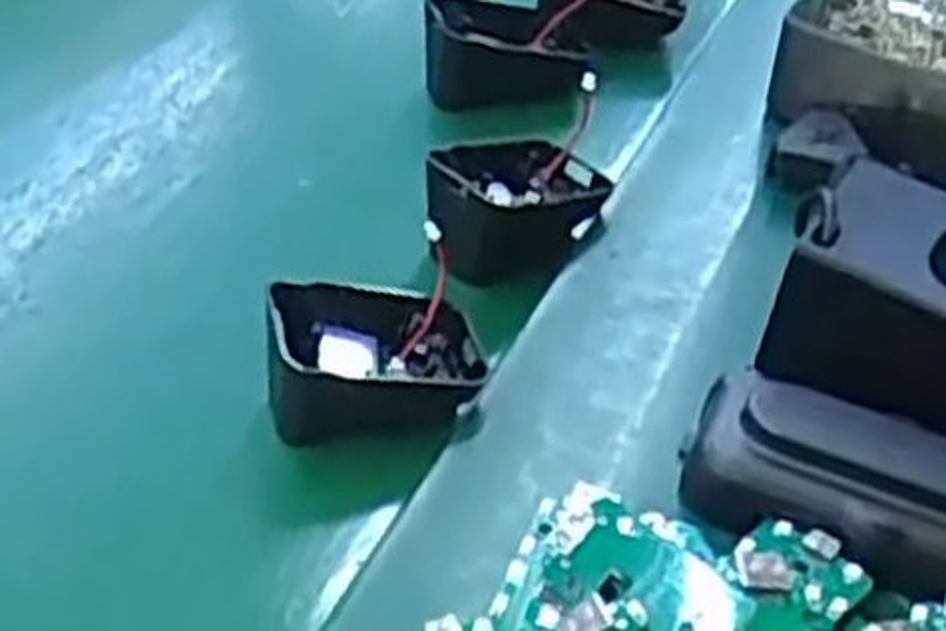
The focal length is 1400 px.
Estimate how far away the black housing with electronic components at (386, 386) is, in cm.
44.7
